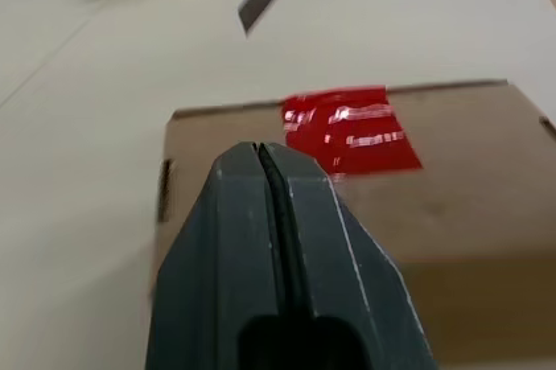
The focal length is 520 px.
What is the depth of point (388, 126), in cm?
19.6
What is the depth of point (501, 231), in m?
0.15
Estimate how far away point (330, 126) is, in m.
0.20
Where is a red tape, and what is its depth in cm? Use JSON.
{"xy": [349, 130], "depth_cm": 19.5}
